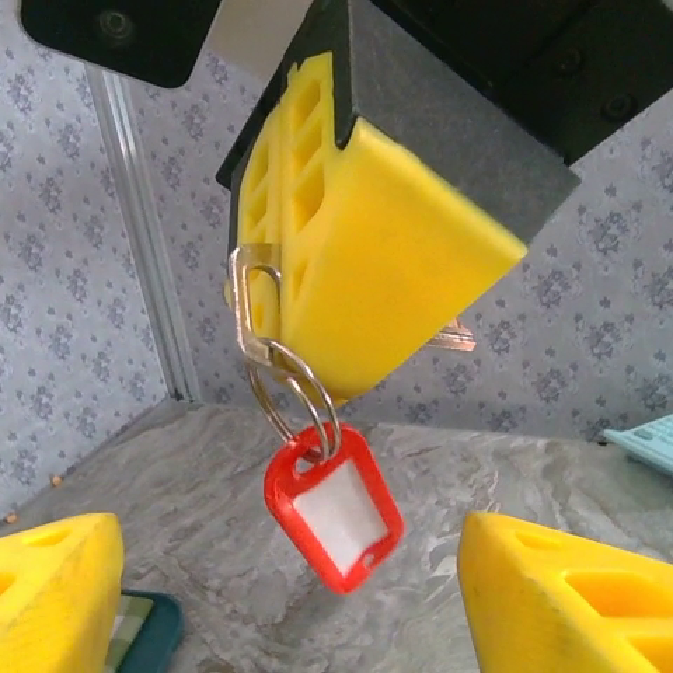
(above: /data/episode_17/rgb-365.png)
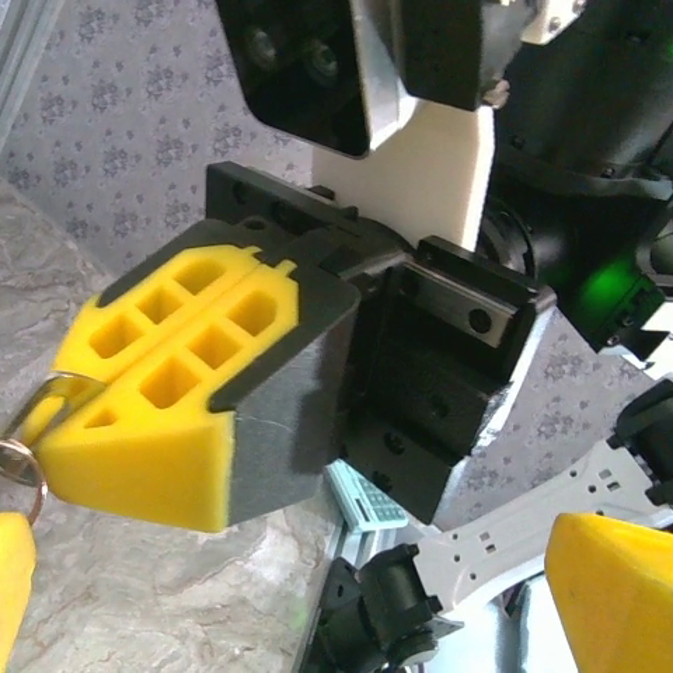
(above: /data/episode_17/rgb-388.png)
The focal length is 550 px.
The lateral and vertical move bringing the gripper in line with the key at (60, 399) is 4.6 centimeters to the left and 1.3 centimeters up.
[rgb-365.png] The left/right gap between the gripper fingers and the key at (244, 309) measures 0.8 centimeters to the left.
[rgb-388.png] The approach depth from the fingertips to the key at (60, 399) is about 2.4 centimeters.
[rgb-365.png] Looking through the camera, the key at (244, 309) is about 9.9 centimeters away.
